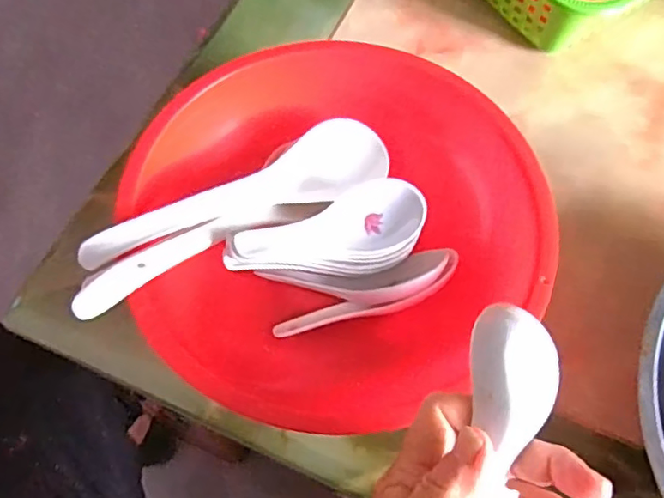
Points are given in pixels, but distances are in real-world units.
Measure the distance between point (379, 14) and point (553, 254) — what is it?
290mm

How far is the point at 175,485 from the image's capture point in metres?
0.791

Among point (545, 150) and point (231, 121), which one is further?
point (545, 150)

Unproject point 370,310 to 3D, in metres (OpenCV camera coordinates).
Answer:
(0.025, 0.040, 0.391)

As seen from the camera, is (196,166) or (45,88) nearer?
(196,166)

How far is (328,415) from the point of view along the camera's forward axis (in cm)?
32.0

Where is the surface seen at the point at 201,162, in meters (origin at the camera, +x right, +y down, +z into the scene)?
(-0.086, -0.056, 0.388)

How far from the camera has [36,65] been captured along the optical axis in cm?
115.4

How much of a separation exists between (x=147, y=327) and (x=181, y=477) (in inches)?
21.97

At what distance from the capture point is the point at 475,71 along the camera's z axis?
49.4 cm

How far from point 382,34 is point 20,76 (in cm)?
92.7

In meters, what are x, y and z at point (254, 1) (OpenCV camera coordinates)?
(-0.068, -0.215, 0.517)

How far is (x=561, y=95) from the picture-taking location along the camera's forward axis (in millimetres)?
488

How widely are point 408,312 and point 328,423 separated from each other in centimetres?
10.3

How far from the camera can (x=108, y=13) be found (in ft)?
3.813

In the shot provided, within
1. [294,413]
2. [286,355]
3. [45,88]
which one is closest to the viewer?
[294,413]

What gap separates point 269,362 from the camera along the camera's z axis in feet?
1.141

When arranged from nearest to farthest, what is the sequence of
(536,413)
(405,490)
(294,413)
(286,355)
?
(405,490) < (536,413) < (294,413) < (286,355)

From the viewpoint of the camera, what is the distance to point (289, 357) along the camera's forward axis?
0.359 meters

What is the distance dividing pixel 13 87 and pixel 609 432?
1.191 meters

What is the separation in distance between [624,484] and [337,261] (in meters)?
0.221

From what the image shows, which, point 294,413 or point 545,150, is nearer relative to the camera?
point 294,413

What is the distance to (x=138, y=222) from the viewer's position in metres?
0.336
